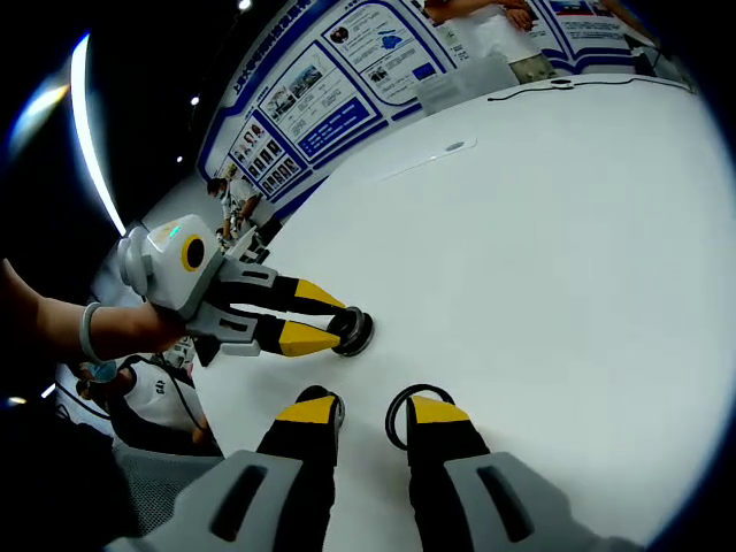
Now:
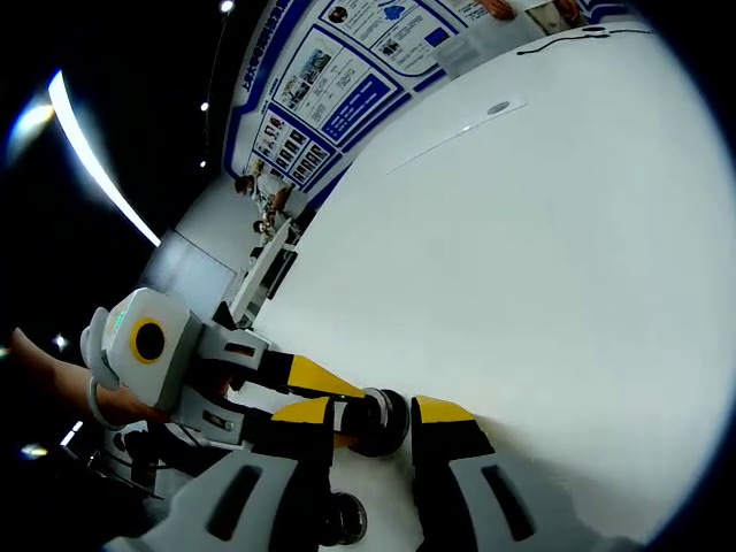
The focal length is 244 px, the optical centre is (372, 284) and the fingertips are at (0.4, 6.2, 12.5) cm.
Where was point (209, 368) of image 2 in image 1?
[226, 290]
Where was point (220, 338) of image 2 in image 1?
[237, 268]
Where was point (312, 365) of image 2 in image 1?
[312, 285]
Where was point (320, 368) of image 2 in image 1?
[318, 287]
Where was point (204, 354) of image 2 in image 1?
[223, 278]
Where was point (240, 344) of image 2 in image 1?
[255, 271]
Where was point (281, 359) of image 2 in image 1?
[289, 281]
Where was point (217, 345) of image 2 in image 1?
[236, 272]
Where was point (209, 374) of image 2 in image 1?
[225, 295]
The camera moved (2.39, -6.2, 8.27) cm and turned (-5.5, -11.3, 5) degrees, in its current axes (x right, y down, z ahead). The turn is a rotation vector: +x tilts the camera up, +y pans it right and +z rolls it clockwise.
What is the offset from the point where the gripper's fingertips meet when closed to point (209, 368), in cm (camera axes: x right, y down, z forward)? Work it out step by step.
Match in image 1: (226, 290)
Lens distortion: too large to triangulate
Depth ~ 14.2 cm
Right of the camera ~ -11.9 cm
Down from the camera ~ 6.1 cm
Offset = (right, down, depth) - fingertips = (-11.9, 6.1, 14.2) - (0.4, 6.2, 12.5) = (-12.3, -0.1, 1.7) cm
Would the fingertips close on that exact spot? no
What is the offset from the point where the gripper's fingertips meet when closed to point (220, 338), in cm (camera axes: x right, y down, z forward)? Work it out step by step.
Match in image 1: (237, 268)
Lens distortion: too large to triangulate
Depth ~ 14.3 cm
Right of the camera ~ -10.6 cm
Down from the camera ~ 3.7 cm
Offset = (right, down, depth) - fingertips = (-10.6, 3.7, 14.3) - (0.4, 6.2, 12.5) = (-11.0, -2.5, 1.8) cm
Would the fingertips close on that exact spot? no
